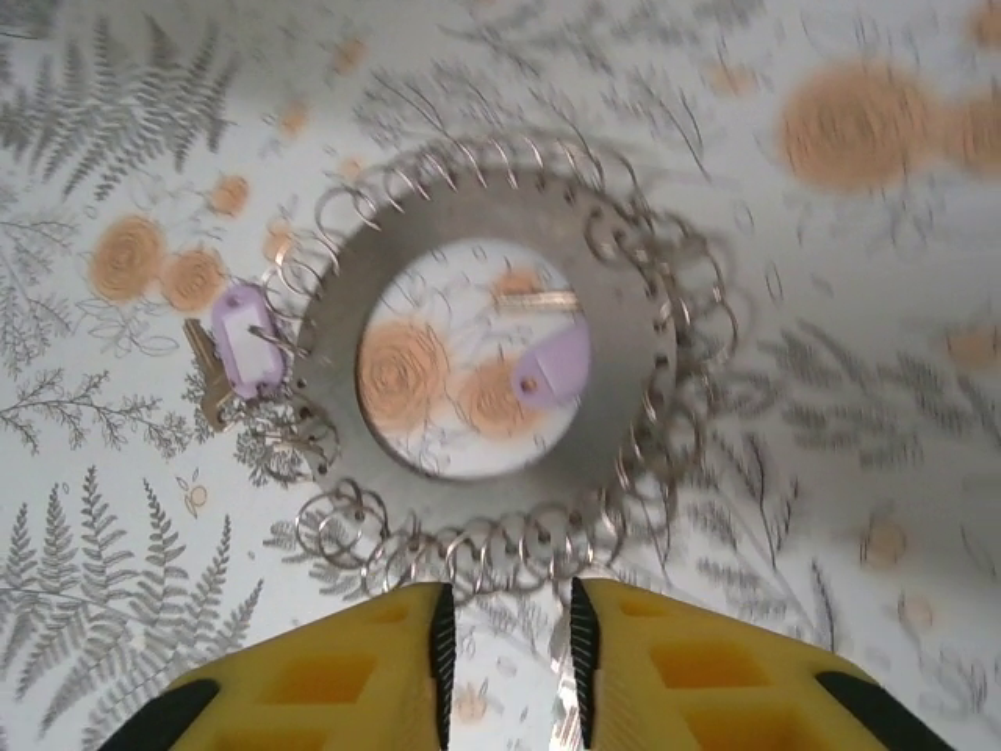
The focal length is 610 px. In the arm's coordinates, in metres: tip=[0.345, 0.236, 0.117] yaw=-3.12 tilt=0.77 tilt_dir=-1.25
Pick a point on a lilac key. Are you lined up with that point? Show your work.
Lilac key: at (551, 371)
Where the gripper would land if lowered straight down: (600, 581)
Offset right in the image ≈ -0.013 m
Offset up in the image ≈ 0.067 m
Image right, in the arm's axes = (cos(yaw), sin(yaw)) = (cos(-3.12), sin(-3.12)) = (-1.000, -0.022)
Image up, in the arm's axes = (-sin(yaw), cos(yaw)) = (0.022, -1.000)
Move = offset right * image right + offset up * image up = -0.013 * (-1.000, -0.022) + 0.067 * (0.022, -1.000) = (0.014, -0.067) m
Goal = tip + move = (0.345, 0.236) + (0.014, -0.067) = (0.359, 0.169) m
Distance to move = sqrt(0.014^2 + (-0.067)^2) = 0.068 m
Lined up (within 0.02 m)? 0.068 >= 0.02, so no
